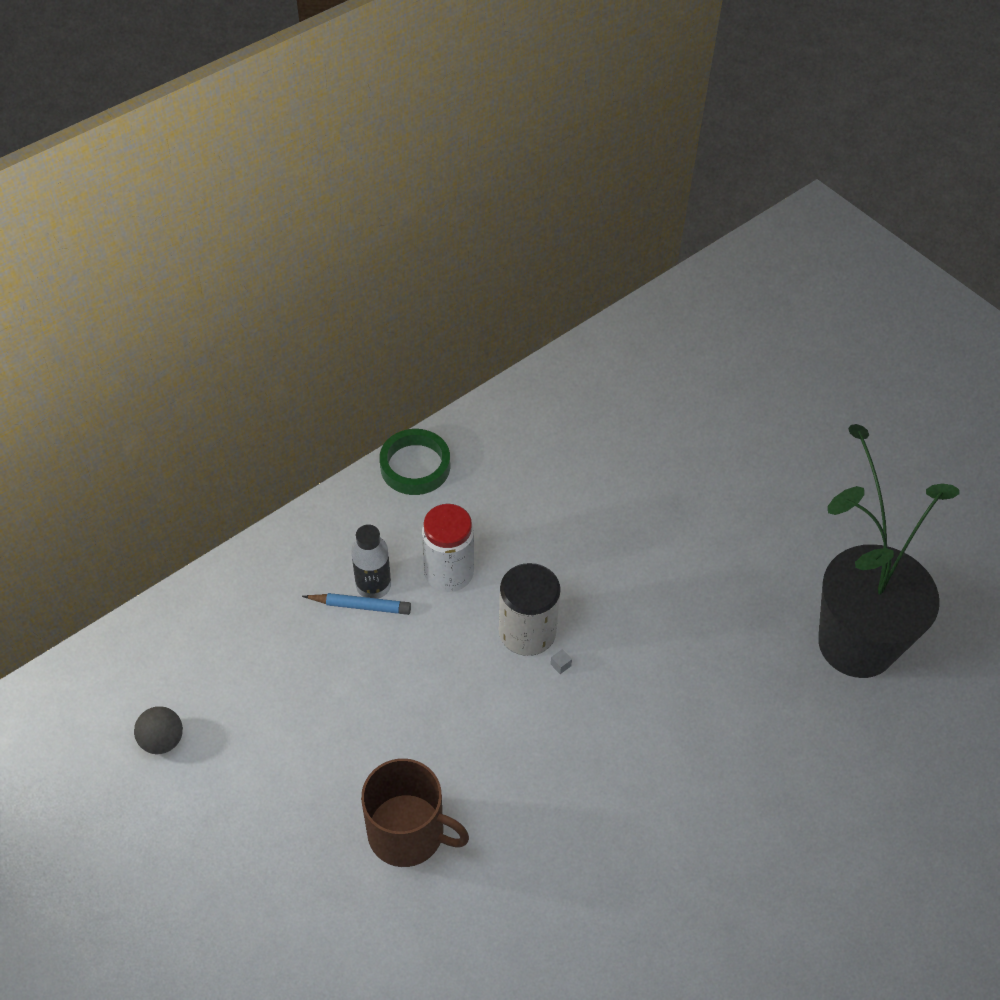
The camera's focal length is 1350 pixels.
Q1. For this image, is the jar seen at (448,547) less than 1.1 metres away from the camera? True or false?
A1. false

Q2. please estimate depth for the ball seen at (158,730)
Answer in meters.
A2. The picture puts the ball seen at (158,730) at a depth of 1.58 metres.

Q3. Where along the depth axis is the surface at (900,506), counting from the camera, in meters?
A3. The distance from the camera to the surface at (900,506) comes out to 1.85 metres.

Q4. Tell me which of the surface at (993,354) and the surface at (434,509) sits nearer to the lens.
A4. Depth-wise, of the surface at (993,354) and the surface at (434,509), the nearer is the surface at (434,509).

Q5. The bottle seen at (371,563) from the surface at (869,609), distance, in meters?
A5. The actual distance between the bottle seen at (371,563) and the surface at (869,609) is close to 0.61 metres.

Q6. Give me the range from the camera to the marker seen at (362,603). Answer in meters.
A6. From the viewpoint of this photo, the marker seen at (362,603) is 1.73 metres away.

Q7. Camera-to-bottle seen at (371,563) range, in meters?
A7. The distance from the camera to the bottle seen at (371,563) is 1.69 metres.

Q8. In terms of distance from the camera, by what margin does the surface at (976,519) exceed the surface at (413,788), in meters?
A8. Relative to the camera, the surface at (976,519) is deeper than the surface at (413,788) by 0.27 metres.

